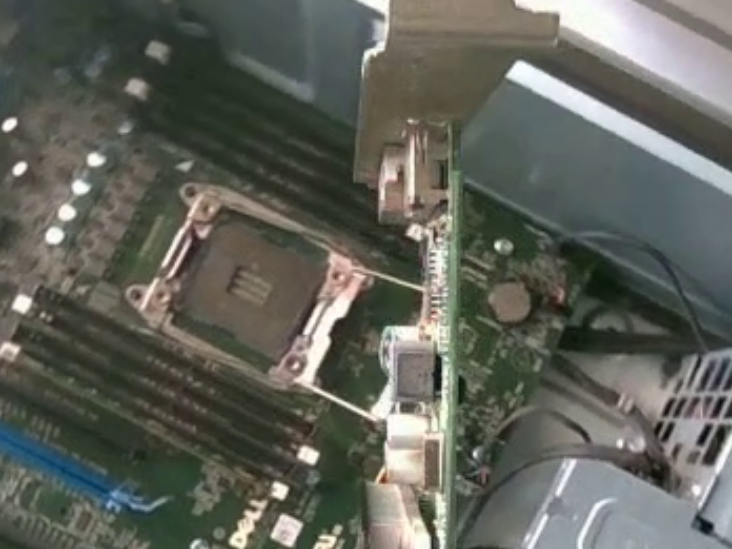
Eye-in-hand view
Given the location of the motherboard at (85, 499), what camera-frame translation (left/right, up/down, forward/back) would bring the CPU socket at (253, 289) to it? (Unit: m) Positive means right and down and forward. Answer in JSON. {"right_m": -0.079, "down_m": 0.100, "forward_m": -0.004}
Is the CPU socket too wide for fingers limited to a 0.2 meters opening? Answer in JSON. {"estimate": false}
